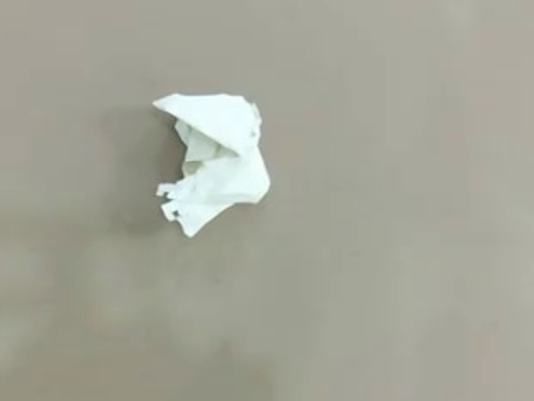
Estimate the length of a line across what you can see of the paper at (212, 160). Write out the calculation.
Physical size ≈ 5.6 cm
Edges: (211, 96), (213, 217)
Size in the image = √((213 − 211)² + (217 − 96)²) = 121 px
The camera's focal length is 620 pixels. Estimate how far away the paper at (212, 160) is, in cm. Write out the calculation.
Depth = focal length × physical size ÷ size in the image = 620 × 5.6 ÷ 121 = 28.7 cm
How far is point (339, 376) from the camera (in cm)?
31.7
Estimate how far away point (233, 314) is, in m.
0.307
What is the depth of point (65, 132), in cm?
29.2
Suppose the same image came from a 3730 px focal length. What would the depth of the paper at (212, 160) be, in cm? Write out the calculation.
Depth = focal length × physical size ÷ size in the image = 3730 × 5.6 ÷ 121 = 172.6 cm
